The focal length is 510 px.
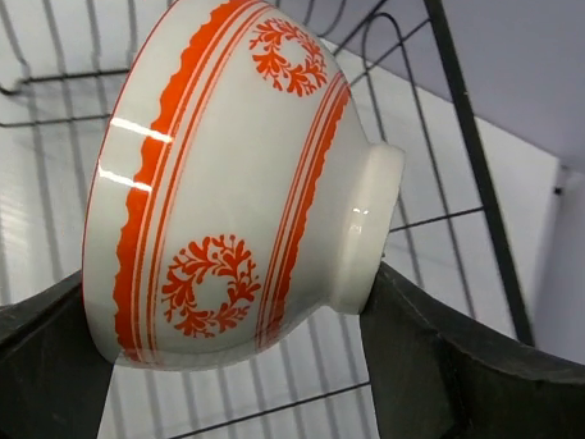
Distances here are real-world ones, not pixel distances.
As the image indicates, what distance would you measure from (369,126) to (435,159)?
73mm

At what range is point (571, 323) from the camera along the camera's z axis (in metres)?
0.49

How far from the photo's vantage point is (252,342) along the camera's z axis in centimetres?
11.7

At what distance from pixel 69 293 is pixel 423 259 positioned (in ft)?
1.29

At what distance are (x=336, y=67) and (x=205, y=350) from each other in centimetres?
7.5

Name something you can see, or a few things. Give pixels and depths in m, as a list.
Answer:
- dish rack (440,40): 0.331 m
- orange-and-white bowl (223,181): 0.097 m

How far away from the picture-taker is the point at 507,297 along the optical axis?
12.52 inches

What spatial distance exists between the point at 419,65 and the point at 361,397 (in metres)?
0.30

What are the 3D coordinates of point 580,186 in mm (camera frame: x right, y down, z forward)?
(306, -36, 553)

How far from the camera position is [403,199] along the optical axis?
1.540 ft

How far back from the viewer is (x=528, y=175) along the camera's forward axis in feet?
1.72

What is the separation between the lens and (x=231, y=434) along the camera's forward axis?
390 millimetres

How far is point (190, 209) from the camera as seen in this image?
95mm

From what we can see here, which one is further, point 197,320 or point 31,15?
point 31,15

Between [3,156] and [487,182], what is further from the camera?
[3,156]

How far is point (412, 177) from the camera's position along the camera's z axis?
1.563 feet

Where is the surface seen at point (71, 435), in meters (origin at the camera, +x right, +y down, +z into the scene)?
(-0.048, 0.047, 0.107)

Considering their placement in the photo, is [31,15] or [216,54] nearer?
[216,54]
